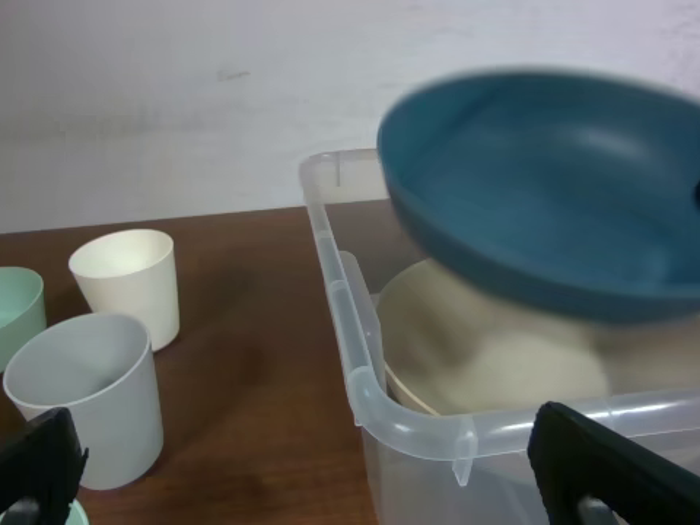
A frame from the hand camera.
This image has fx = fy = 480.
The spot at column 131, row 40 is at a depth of 50 cm.
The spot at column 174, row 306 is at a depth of 36 cm.
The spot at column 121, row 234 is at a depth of 36 cm.
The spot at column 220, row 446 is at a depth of 29 cm.
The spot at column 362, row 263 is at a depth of 40 cm.
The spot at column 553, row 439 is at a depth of 9 cm.
